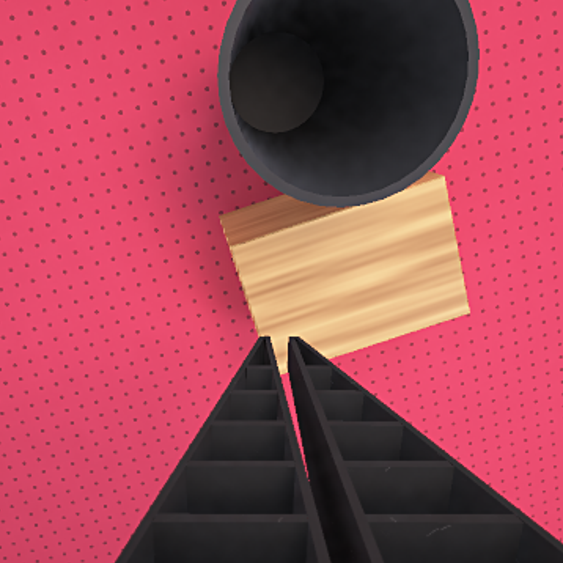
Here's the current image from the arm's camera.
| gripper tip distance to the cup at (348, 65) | 0.126m |
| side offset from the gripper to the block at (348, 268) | right: 0.034m |
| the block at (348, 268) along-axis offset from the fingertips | 0.068m |
